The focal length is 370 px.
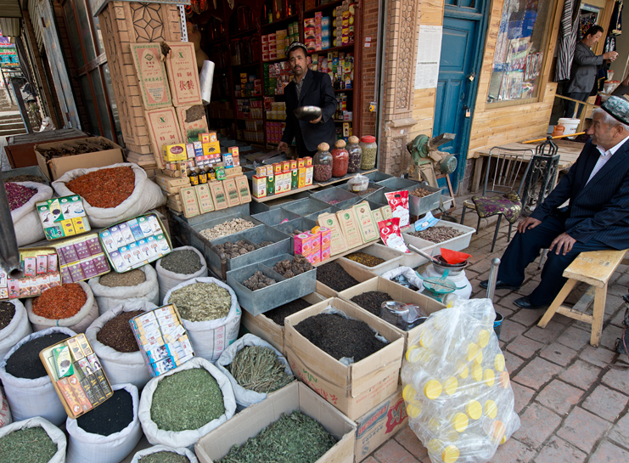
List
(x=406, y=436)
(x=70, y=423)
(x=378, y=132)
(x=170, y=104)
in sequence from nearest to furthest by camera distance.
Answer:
(x=70, y=423) < (x=406, y=436) < (x=170, y=104) < (x=378, y=132)

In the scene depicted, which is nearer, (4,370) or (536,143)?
(4,370)

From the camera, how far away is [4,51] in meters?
15.4

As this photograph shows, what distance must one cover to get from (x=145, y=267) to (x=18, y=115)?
13.9 m

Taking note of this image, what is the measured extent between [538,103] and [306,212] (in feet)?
19.7

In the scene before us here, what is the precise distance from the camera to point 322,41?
523 centimetres

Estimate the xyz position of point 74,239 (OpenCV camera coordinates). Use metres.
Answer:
(-1.75, 0.06, 2.59)

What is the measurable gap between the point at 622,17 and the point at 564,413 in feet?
35.1

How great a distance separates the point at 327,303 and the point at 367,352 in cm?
51

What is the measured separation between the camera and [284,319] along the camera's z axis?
2.35m

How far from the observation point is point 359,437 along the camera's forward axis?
1.95 m

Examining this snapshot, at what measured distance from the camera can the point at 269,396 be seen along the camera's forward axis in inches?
77.9

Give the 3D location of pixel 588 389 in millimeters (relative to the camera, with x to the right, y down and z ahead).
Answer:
(1811, 1053, 2556)

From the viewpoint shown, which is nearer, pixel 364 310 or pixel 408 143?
pixel 364 310

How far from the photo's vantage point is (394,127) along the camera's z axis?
484cm

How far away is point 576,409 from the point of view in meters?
2.40

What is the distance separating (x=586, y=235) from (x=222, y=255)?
286 centimetres

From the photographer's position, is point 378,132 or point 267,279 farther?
point 378,132

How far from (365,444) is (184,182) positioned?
2347mm

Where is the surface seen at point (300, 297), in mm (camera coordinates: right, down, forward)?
(-114, 504, 2786)

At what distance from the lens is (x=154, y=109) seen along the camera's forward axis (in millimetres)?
3129

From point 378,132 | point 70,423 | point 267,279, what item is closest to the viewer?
point 70,423

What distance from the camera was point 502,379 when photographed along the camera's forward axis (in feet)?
6.78
